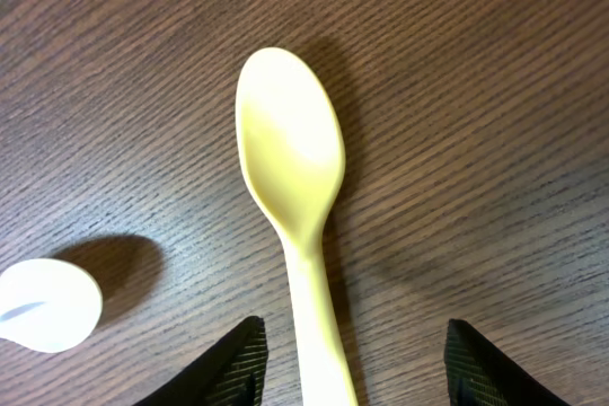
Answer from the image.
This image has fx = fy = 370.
i need the depth for the yellow spoon at column 287, row 124
Answer in mm. Tell me briefly.
Answer: Somewhere near 115 mm.
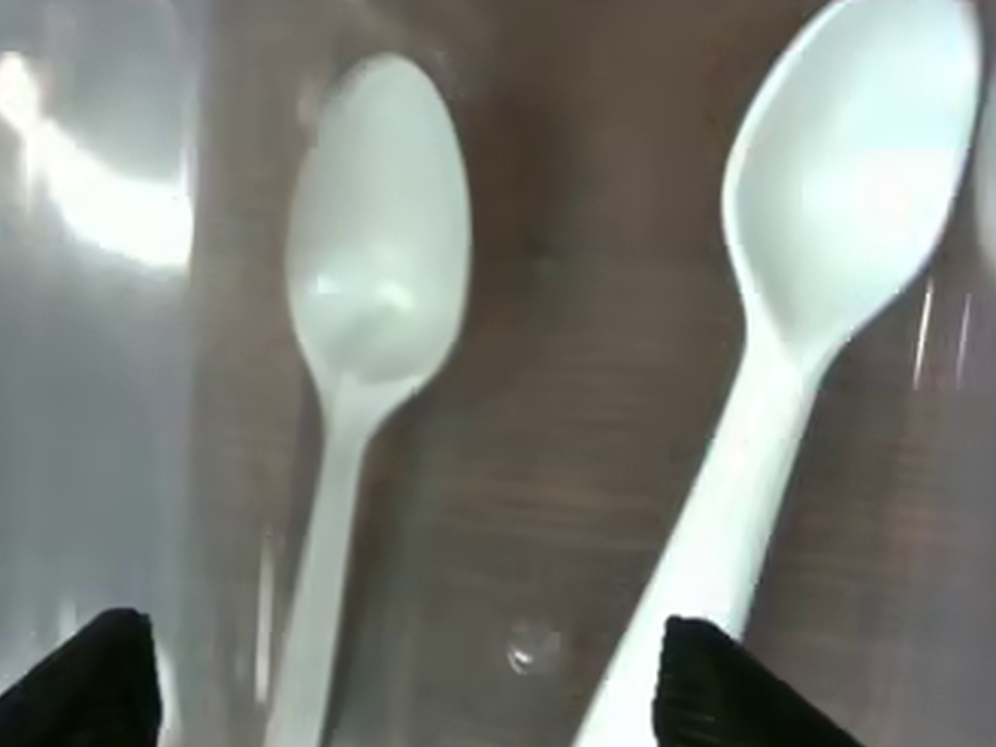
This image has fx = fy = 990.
i need the depth for the white spoon at column 376, row 240
Answer in mm. Tell me briefly.
Answer: Somewhere near 191 mm.
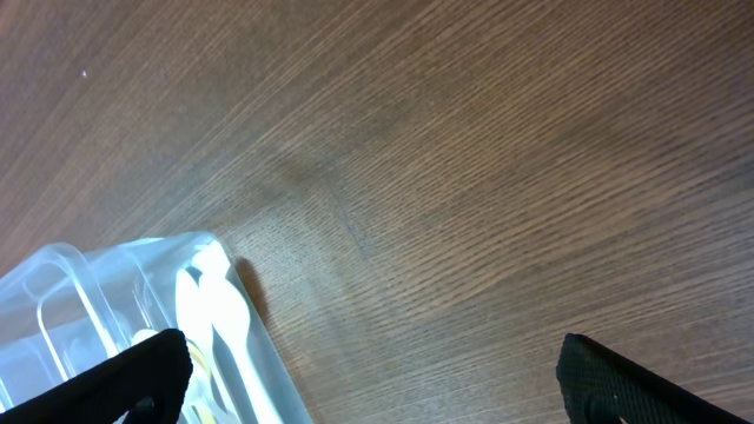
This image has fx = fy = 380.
i need the depth for the white spoon at column 224, row 300
Answer in mm. Tell me briefly.
Answer: Somewhere near 262 mm.
